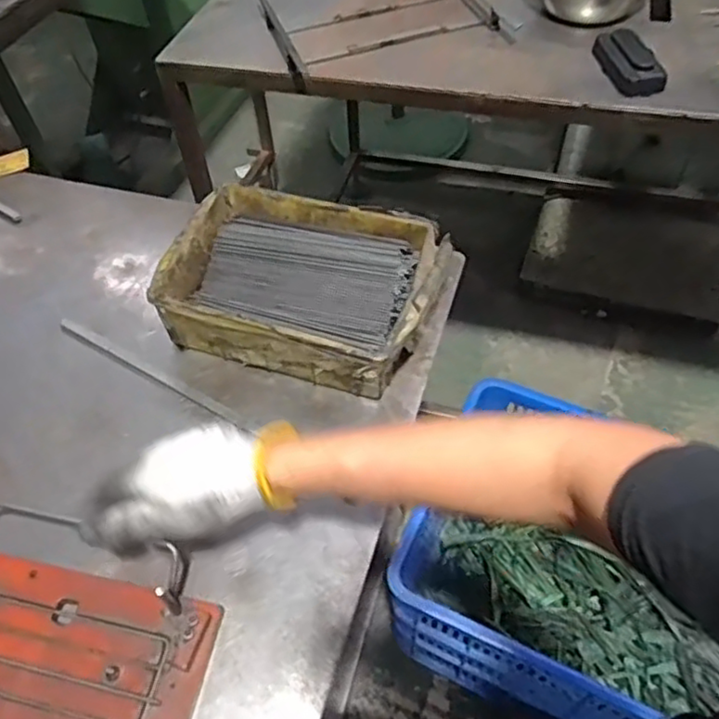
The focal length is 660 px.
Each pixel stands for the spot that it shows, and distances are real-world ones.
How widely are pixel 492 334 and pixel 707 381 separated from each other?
1.459 feet

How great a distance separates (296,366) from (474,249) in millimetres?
1242

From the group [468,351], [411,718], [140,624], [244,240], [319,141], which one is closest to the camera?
[140,624]

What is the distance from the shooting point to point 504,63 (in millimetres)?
802

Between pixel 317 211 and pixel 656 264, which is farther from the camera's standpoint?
pixel 656 264

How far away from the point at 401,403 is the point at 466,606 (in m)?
0.670

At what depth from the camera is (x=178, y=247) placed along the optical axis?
0.636 metres

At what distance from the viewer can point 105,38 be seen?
1889 millimetres

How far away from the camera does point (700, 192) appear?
63.01 inches

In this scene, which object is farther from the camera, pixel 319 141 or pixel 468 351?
pixel 319 141

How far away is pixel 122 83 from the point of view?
6.493ft

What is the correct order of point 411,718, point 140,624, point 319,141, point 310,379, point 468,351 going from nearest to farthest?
1. point 140,624
2. point 310,379
3. point 411,718
4. point 468,351
5. point 319,141

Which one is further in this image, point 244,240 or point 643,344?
point 643,344

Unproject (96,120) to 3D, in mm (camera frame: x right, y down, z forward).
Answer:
(-860, -784, 2081)

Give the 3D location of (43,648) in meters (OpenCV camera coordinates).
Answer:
(-0.231, 0.211, 0.474)

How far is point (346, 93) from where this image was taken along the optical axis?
30.40 inches

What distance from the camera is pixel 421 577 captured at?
117.6cm

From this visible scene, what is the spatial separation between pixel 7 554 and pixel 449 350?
1099 millimetres

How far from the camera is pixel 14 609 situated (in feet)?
1.610

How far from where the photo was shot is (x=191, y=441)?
46.8 centimetres

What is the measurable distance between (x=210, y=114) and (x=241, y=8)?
1.023 metres

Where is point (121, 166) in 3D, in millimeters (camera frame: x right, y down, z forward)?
(-758, -614, 2027)

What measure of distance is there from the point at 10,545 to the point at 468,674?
2.559 ft
